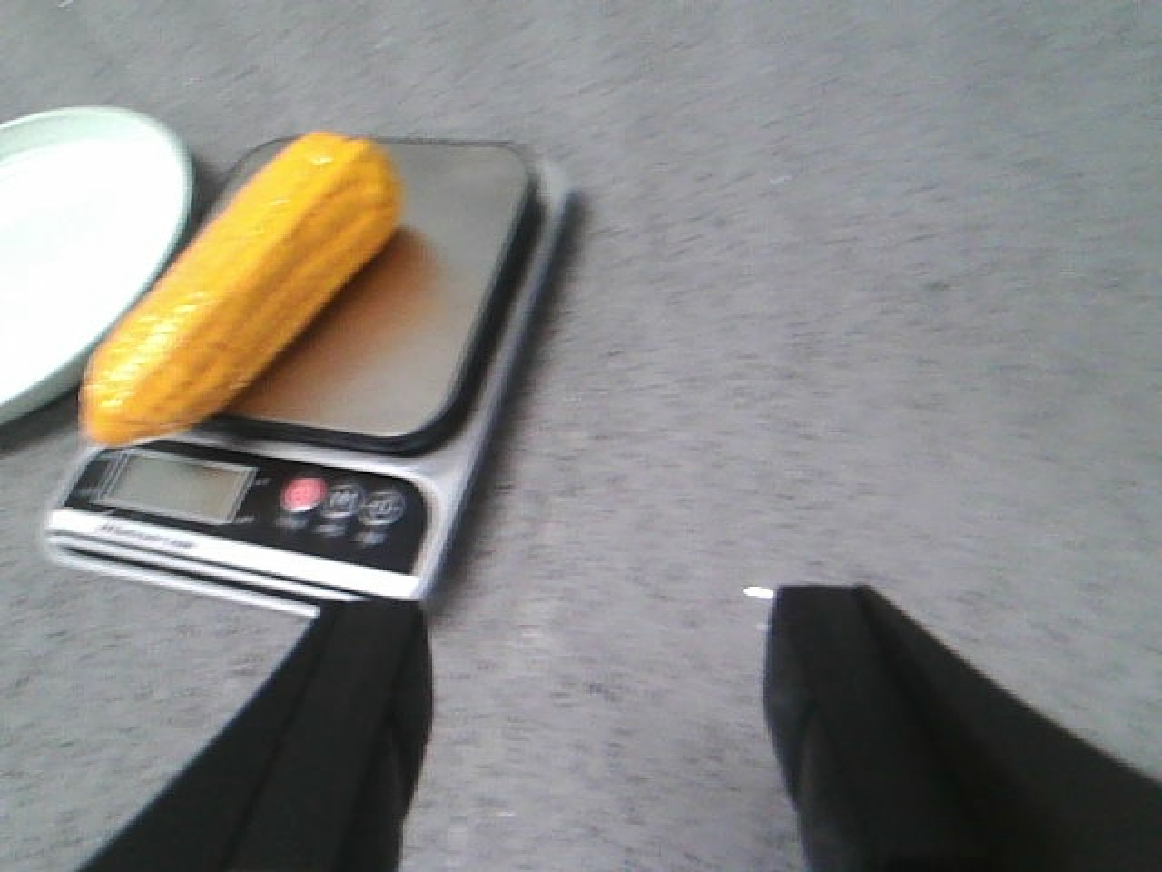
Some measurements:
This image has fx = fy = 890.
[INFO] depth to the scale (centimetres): 30
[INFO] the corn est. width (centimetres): 4
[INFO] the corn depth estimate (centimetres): 30
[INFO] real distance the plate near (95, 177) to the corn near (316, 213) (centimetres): 21
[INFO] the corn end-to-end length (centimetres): 13
